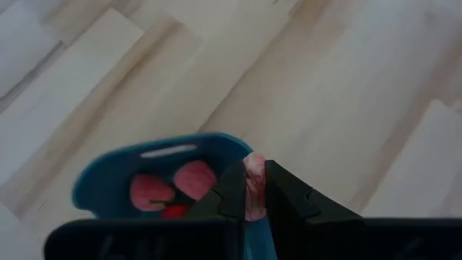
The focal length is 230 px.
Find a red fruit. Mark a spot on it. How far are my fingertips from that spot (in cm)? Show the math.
Where the fingertips would meet: pixel (254, 173), depth ~ 11.0 cm
Red fruit: pixel (149, 188), depth ~ 15.9 cm
Forward = object depth - fingertip depth = 15.9 - 11.0 = 4.9 cm
Right of the fingertips ~ -6.6 cm
Down from the fingertips ~ 1.9 cm
Distance = sqrt(forward**2 + right**2 + down**2) = sqrt(4.9**2 + (-6.6)**2 + 1.9**2) = 8.4 cm
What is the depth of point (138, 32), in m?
0.204
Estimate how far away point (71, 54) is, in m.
0.199
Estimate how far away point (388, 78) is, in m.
0.199
